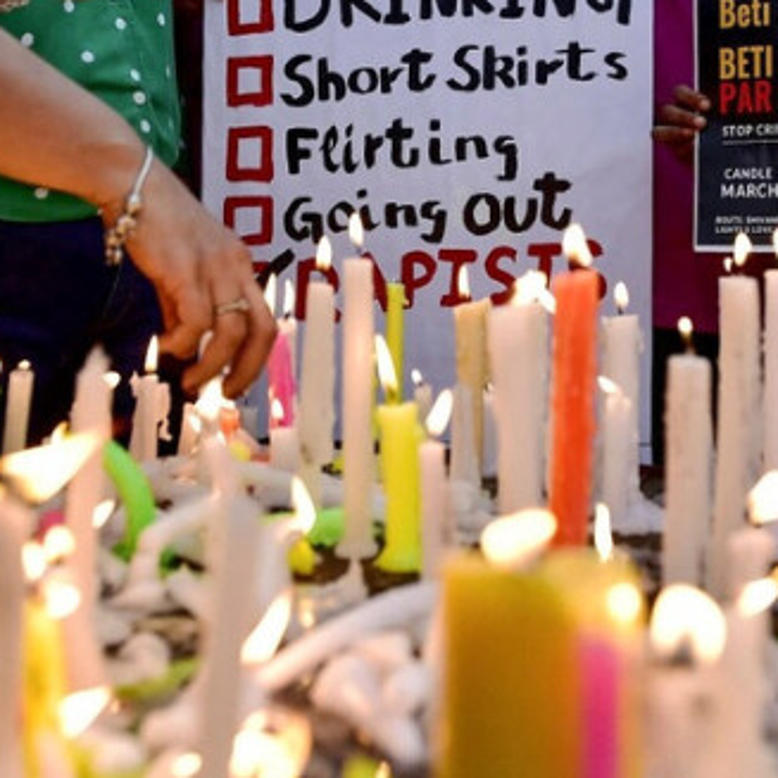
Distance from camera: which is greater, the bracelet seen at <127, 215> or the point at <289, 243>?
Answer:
the point at <289, 243>
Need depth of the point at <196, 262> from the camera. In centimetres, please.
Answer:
~112.4 centimetres
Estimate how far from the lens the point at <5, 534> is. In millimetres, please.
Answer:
~628 millimetres
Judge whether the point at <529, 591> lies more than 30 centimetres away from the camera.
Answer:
yes
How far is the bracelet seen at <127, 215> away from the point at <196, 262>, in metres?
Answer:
~0.047 metres
